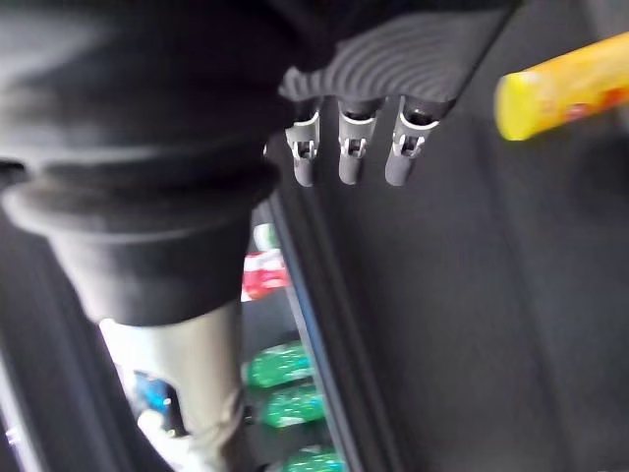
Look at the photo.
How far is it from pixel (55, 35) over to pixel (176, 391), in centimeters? approx. 7.7 centimeters
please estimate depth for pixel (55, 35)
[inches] approx. 1.4 inches
